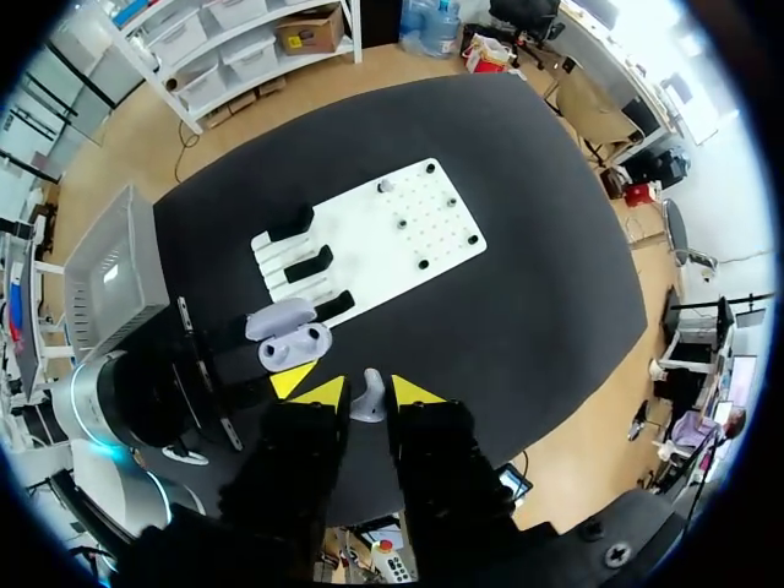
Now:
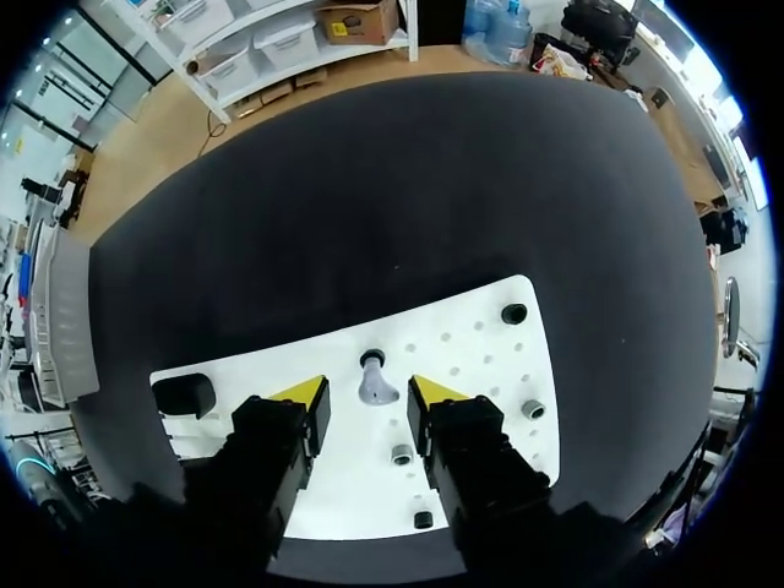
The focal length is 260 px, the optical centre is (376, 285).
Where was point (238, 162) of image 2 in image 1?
[298, 132]
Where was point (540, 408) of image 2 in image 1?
[454, 200]
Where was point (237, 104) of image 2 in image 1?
[207, 116]
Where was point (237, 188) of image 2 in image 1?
[302, 142]
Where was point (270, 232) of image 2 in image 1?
[327, 157]
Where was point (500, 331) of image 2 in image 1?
[428, 176]
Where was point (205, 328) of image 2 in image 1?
[295, 201]
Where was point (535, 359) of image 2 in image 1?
[446, 185]
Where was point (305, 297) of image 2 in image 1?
[349, 176]
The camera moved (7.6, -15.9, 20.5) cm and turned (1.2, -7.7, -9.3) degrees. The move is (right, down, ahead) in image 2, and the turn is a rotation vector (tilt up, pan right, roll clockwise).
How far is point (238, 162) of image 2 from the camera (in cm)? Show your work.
In image 1: (298, 132)
Lens distortion: too large to triangulate
Depth ≈ 17.3 cm
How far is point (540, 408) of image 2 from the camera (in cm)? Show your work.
In image 1: (454, 200)
Lens distortion: too large to triangulate
Depth ≈ 11.3 cm
